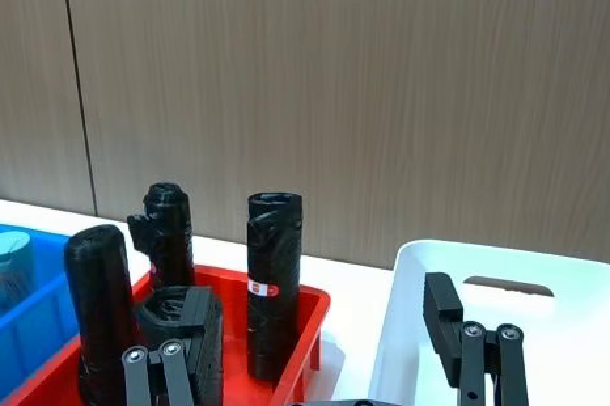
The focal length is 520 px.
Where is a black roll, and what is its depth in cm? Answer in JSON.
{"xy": [274, 228], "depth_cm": 41.2}
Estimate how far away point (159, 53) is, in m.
0.638
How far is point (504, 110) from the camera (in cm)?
53.1
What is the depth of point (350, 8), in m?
0.549
